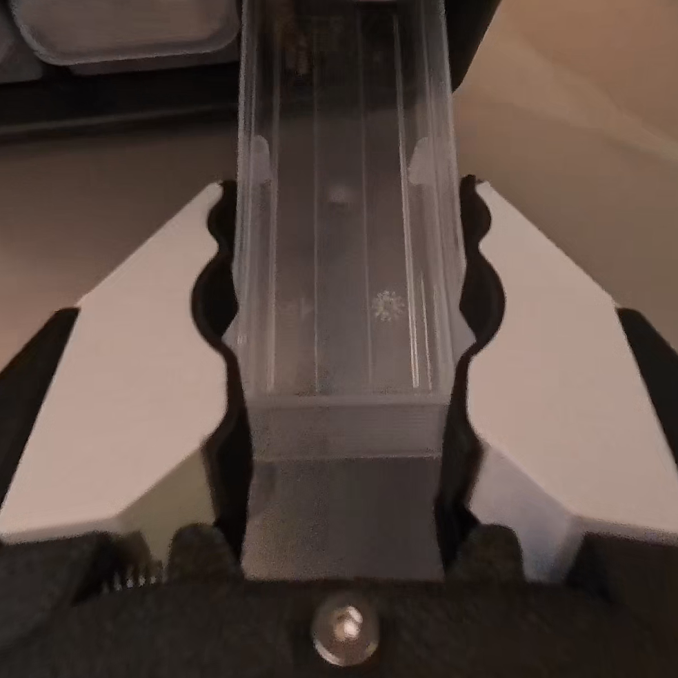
Is point (159,432) nearer to the point the photo was taken from than point (181,138)? (Y/N)
Y
What's the distance to point (81,476) from the camera position, in m? A rough figure will do.
about 0.07 meters
What's the depth of point (651,557) in this frame, in m? A rough figure will do.
about 0.06 meters
